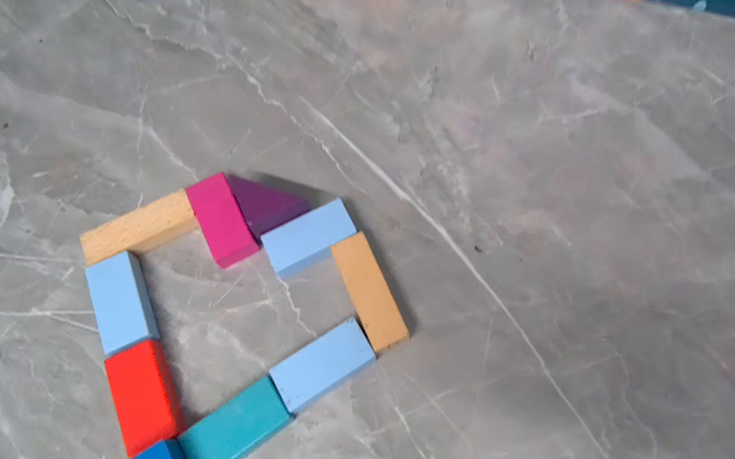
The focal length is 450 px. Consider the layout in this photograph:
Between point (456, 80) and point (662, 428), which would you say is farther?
point (456, 80)

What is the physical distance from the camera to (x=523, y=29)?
0.416 meters

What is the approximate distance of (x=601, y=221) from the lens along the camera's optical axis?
0.329m

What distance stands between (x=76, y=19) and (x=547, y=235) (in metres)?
0.442

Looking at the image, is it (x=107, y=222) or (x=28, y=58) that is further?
(x=28, y=58)

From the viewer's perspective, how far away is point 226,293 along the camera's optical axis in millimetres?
314

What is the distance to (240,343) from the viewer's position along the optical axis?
0.298 m

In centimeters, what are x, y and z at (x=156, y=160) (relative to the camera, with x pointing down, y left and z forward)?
(-4.7, 16.3, 36.5)

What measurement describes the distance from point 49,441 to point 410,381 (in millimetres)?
228

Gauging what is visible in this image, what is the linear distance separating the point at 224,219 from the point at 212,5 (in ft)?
0.727

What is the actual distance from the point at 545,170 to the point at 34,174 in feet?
1.288

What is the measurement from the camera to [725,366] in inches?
10.96

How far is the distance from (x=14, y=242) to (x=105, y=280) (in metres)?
0.092

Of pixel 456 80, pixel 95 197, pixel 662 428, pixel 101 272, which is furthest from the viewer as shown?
pixel 456 80

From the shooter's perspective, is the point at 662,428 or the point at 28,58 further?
the point at 28,58

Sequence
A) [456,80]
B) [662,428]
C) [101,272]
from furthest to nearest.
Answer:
[456,80] > [101,272] > [662,428]

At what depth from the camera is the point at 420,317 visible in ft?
0.985

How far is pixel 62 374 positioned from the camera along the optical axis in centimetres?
29.2

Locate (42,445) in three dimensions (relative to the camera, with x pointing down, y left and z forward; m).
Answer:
(0.126, 0.202, 0.272)

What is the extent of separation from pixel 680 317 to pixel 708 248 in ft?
0.190

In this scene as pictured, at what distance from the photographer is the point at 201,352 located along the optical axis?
0.296 metres

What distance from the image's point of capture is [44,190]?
1.169ft

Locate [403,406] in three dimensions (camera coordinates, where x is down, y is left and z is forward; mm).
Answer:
(105, -23, 275)
